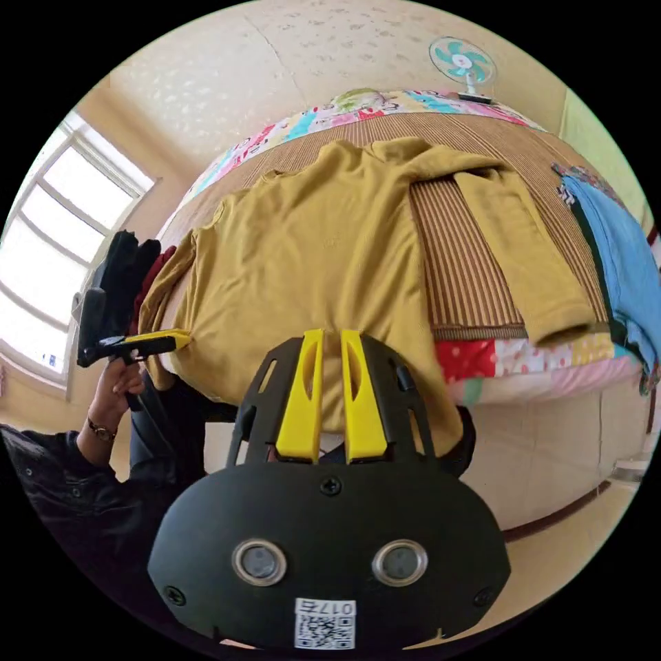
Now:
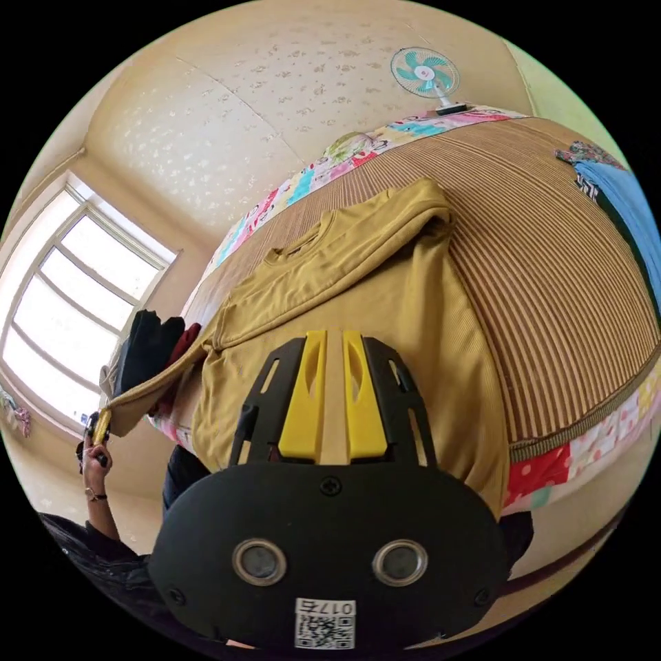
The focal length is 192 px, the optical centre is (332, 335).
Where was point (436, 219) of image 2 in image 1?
moved
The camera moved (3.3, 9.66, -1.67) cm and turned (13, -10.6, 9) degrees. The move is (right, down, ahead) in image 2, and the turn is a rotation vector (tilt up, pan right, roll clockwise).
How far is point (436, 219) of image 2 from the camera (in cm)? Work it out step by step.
Match in image 1: it moved, so can't triangulate
Depth ≈ 18.6 cm
